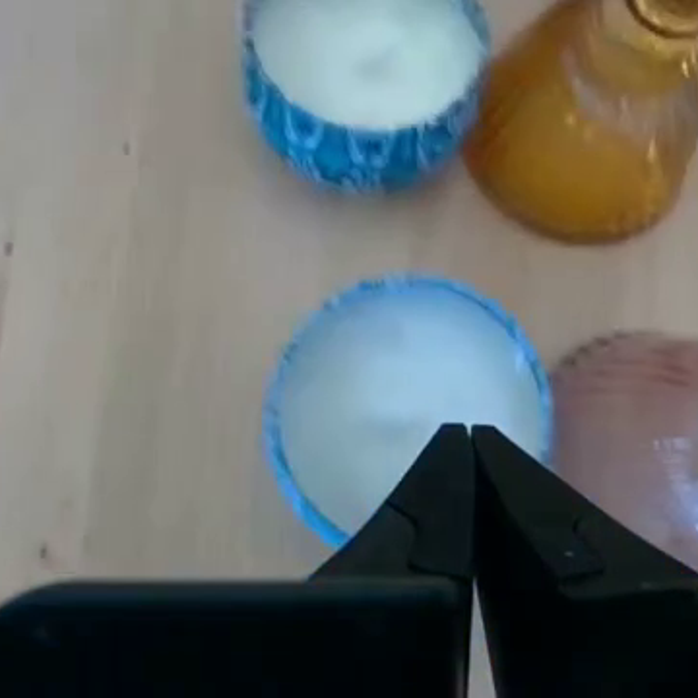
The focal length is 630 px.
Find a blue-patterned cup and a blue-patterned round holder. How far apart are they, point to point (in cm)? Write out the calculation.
Blue-patterned cup: at (371, 318), depth ≈ 12.9 cm
Blue-patterned round holder: at (359, 161), depth ≈ 14.8 cm
Difference across the image ≈ 3.8 cm
Depth difference = 14.8 - 12.9 = 1.9 cm
Straight-line distance = √(difference across the image² + depth difference²) = √(3.8² + 1.9²) = 4.2 cm
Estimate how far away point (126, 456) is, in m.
0.286
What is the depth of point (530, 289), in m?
0.175
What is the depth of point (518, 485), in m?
0.081
